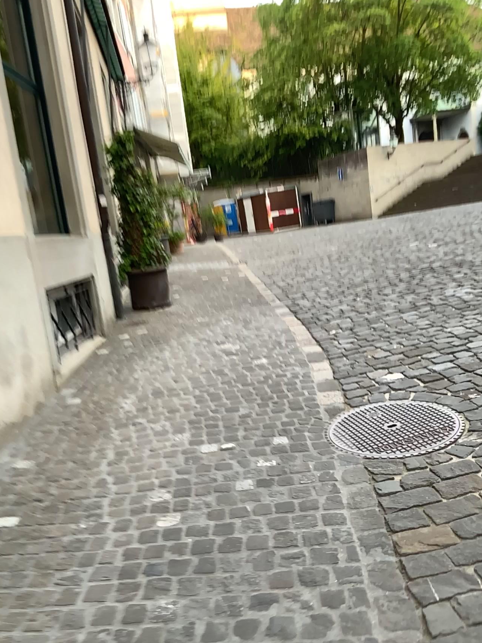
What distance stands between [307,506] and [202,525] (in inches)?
17.8

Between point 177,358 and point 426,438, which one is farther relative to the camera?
point 177,358

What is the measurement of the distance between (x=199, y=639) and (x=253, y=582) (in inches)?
11.9

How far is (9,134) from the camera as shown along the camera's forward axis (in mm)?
4075

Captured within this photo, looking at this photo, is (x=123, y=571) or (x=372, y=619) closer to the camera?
(x=372, y=619)

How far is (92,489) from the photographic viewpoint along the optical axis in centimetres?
293

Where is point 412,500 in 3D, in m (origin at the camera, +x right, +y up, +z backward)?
(0.72, -0.75, -2.50)

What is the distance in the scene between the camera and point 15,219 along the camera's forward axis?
401 centimetres

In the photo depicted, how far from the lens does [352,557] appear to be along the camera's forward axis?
2193 mm

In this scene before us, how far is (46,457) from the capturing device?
335 centimetres

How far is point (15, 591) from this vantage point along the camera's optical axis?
7.34ft

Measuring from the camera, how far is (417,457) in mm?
2842

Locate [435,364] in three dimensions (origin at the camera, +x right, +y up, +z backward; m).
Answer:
(1.31, -0.29, -4.04)

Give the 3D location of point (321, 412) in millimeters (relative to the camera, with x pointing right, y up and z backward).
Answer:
(483, -545, -3596)

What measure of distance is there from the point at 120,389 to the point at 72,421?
0.57 meters

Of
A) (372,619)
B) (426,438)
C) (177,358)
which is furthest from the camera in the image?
(177,358)

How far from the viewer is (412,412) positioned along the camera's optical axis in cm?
335

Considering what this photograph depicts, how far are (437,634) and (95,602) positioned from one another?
1.16 m

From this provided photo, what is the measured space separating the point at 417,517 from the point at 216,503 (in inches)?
33.9

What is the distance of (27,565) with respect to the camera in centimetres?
238

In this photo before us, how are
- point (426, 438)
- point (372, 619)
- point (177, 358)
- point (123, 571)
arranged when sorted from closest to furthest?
point (372, 619) → point (123, 571) → point (426, 438) → point (177, 358)

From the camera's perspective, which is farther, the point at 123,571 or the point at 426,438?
the point at 426,438

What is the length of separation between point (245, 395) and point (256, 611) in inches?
81.6
